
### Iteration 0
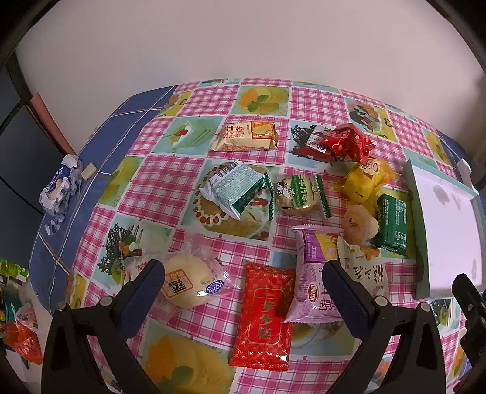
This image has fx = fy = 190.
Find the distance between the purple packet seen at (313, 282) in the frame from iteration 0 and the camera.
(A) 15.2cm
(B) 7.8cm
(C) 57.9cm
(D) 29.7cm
A
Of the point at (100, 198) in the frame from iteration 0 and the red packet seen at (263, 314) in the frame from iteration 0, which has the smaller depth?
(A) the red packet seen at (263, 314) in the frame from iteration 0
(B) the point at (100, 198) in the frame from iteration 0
A

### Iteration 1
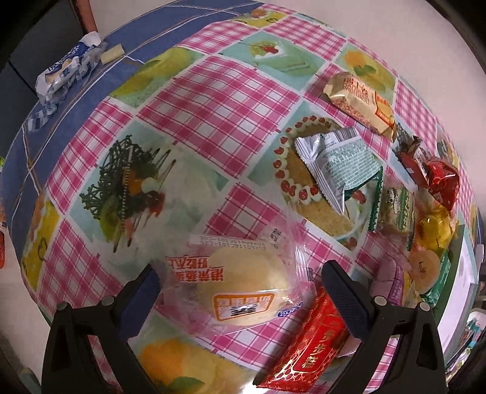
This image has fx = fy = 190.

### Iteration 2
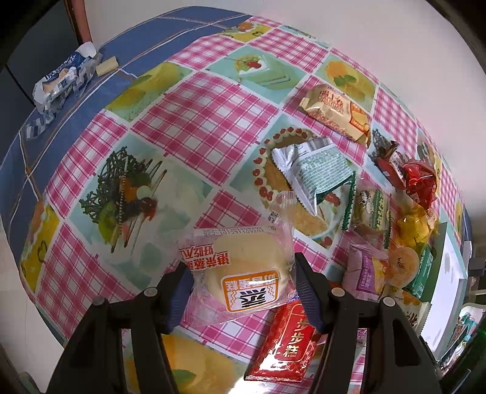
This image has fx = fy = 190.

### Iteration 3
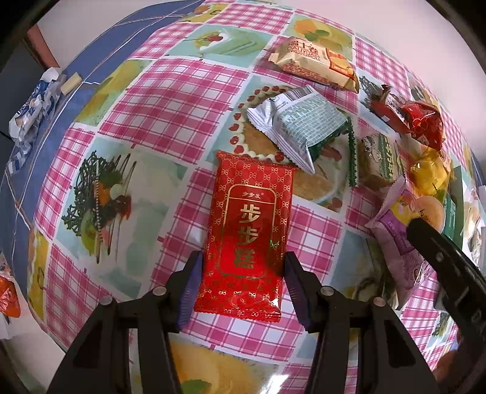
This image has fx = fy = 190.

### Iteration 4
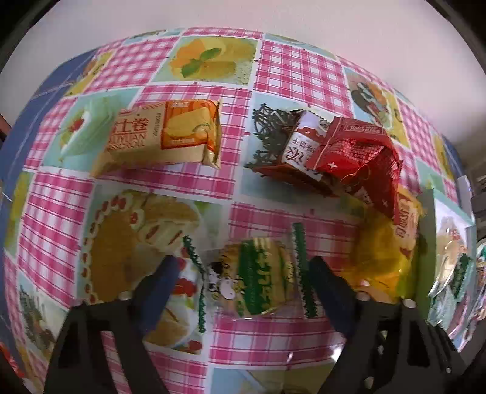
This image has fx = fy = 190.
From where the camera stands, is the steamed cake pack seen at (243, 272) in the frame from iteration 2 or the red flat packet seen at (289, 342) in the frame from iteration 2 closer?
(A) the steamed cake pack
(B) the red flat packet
A
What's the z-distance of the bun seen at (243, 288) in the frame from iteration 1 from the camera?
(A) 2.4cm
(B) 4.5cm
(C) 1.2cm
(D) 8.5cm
D
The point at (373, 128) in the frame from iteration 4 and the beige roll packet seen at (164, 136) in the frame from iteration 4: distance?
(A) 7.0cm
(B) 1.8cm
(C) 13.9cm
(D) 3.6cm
C
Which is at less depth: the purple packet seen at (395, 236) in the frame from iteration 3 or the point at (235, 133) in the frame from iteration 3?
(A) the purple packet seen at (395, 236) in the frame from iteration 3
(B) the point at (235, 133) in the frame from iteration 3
A
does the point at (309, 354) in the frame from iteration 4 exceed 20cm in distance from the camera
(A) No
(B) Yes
A
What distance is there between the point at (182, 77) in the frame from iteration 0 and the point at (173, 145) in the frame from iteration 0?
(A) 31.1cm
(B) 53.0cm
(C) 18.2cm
A
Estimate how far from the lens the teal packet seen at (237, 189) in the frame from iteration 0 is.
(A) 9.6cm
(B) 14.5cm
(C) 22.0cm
C
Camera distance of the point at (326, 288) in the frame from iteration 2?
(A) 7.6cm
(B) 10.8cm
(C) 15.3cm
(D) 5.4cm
A
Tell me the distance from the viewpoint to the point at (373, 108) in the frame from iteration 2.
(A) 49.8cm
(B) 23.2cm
B
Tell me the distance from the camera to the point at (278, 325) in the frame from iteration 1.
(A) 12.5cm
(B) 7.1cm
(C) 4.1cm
A
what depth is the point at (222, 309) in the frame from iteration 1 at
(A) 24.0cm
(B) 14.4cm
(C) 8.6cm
C
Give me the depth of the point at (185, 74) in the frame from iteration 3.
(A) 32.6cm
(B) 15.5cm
B
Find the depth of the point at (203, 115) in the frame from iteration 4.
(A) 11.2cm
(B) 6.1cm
A
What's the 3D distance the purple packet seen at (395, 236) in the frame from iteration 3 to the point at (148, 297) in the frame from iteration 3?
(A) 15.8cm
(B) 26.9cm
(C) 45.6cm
A
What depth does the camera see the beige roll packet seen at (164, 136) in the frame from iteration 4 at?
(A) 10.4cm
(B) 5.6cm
A
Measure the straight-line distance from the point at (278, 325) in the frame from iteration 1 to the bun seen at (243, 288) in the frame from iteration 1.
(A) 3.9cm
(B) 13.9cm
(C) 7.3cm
C
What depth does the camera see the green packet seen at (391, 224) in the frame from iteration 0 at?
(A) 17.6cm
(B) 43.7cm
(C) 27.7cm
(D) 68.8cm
A
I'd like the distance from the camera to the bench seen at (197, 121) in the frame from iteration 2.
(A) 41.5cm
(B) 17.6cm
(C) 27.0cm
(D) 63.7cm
B
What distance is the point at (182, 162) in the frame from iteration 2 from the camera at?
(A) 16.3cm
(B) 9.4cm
A
